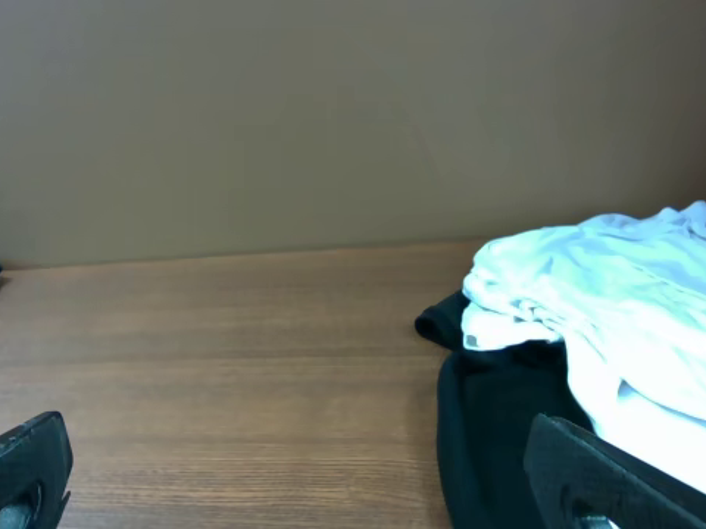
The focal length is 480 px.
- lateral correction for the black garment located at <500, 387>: right
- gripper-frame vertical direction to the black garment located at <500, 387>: down
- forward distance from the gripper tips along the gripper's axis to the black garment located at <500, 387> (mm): 196
